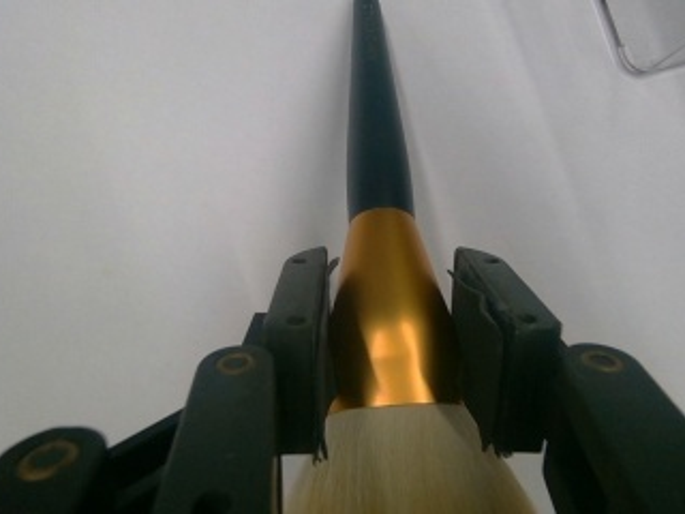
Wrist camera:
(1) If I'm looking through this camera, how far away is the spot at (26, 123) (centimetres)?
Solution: ~15.3 cm.
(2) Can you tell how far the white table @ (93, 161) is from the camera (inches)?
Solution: ~6.1 in.
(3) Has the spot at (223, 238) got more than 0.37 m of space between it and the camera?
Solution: No.
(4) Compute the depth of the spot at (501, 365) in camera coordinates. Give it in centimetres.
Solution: ~7.2 cm.
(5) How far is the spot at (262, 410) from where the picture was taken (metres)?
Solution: ~0.059 m.
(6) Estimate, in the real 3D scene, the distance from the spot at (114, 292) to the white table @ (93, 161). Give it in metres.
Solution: ~0.044 m.
